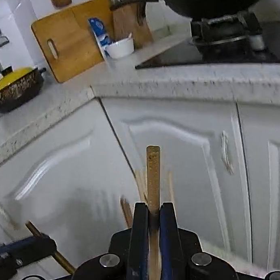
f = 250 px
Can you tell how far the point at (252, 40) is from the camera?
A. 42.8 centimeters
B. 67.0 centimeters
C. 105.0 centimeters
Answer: A
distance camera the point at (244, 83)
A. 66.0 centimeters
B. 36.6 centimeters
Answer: B
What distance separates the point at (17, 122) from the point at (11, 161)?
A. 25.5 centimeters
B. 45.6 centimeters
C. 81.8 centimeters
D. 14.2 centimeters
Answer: D
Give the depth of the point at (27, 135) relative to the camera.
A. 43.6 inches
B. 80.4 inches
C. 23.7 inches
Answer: C
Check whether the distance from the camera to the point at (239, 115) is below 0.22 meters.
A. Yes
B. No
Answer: B
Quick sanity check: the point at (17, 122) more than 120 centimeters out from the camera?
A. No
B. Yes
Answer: A
